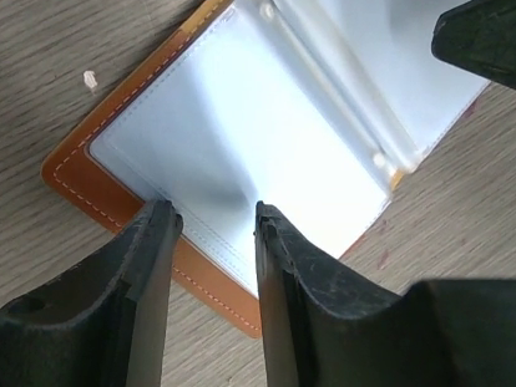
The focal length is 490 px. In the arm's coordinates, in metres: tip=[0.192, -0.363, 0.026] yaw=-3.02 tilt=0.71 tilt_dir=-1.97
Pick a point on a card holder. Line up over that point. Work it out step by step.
Card holder: pixel (301, 93)
Going straight down, the gripper lands at: (205, 206)
Gap right in the image ≈ 0.031 m
Gap up in the image ≈ 0.034 m
Image right, in the arm's axes = (cos(yaw), sin(yaw)) = (cos(-3.02), sin(-3.02)) = (-0.993, -0.121)
Image up, in the arm's axes = (-sin(yaw), cos(yaw)) = (0.121, -0.993)
Move = gap right × image right + gap up × image up = 0.031 × (-0.993, -0.121) + 0.034 × (0.121, -0.993) = (-0.027, -0.038) m
New position = tip + move = (0.192, -0.363) + (-0.027, -0.038) = (0.165, -0.401) m
Distance to move = √((-0.027)² + (-0.038)²) = 0.047 m
Lined up before moving (within 0.02 m)? 0.047 ≥ 0.02, so no
